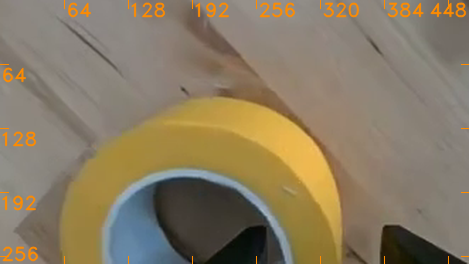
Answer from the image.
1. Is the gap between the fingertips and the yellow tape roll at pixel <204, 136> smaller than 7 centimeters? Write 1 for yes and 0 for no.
1
